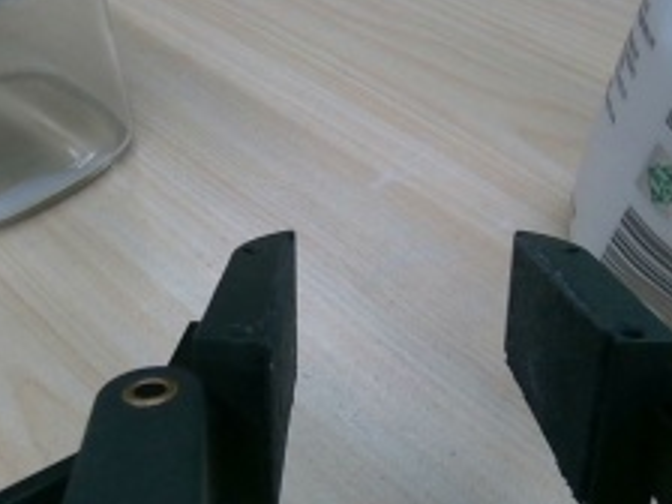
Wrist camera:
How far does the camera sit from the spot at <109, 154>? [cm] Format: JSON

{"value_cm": 21.4}

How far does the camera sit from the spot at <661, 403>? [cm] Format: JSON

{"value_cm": 7.3}

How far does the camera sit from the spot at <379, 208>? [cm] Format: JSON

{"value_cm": 20.8}

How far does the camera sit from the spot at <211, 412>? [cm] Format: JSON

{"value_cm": 7.3}

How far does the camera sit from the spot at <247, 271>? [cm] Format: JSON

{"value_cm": 9.0}

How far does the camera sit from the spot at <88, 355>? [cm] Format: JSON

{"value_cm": 16.9}

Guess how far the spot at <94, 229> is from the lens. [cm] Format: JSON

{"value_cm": 19.7}

